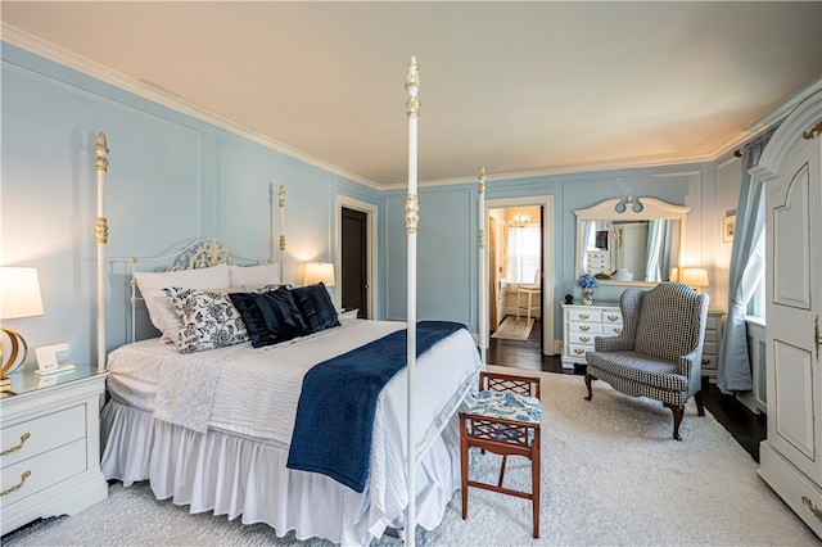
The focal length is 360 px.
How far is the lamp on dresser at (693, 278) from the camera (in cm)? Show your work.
Opposite edges: (678, 279), (708, 279)
Physical size ≈ 33.5 cm
Apparent size = 708 − 678 = 30 px
Depth = focal length × physical size / apparent size = 360 × 33.5 / 30 = 402.0 cm
